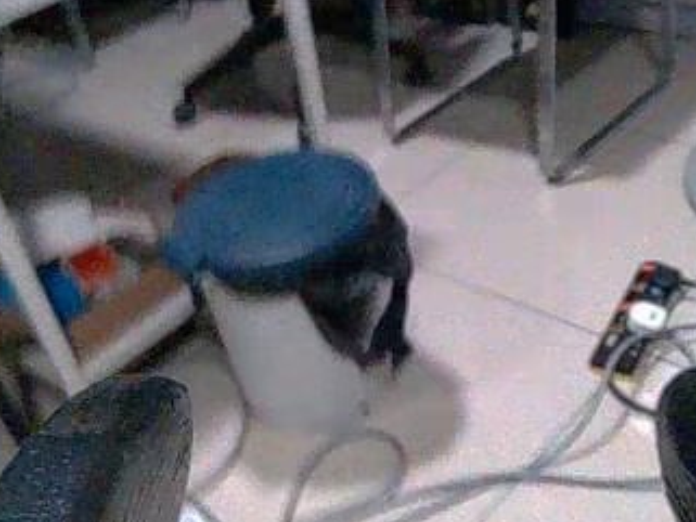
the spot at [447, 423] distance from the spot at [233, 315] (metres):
0.308
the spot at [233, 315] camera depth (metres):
1.002
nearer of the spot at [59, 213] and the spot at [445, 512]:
spot at [445, 512]
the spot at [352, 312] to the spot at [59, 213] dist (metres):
0.504
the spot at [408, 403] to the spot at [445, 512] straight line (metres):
0.180
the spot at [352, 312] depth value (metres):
1.002
